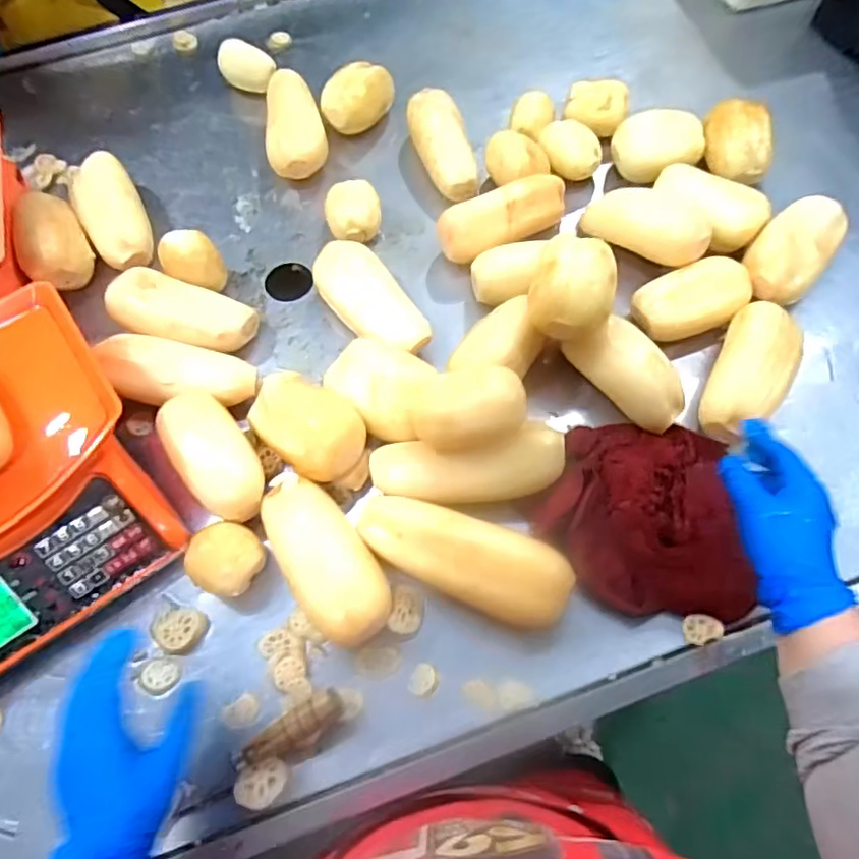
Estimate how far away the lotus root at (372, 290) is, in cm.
67.9
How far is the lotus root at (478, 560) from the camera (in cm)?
54.9
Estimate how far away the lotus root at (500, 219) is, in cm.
71.9
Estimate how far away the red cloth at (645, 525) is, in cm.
57.0
